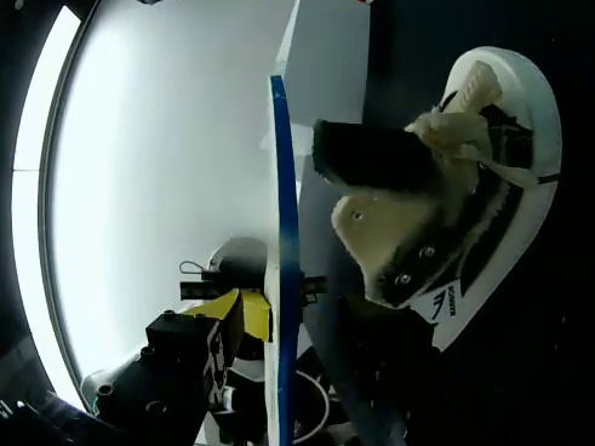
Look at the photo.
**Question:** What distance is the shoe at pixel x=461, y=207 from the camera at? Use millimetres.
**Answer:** ~108 mm

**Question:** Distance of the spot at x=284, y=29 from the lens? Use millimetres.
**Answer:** ~1357 mm

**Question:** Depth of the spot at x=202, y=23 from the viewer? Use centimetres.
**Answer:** ~126.0 cm

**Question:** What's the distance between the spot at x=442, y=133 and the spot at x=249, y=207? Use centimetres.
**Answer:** ~144.8 cm

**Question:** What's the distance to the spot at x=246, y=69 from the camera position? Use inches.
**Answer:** ~53.9 in

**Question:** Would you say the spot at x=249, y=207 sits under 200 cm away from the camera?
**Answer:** Yes

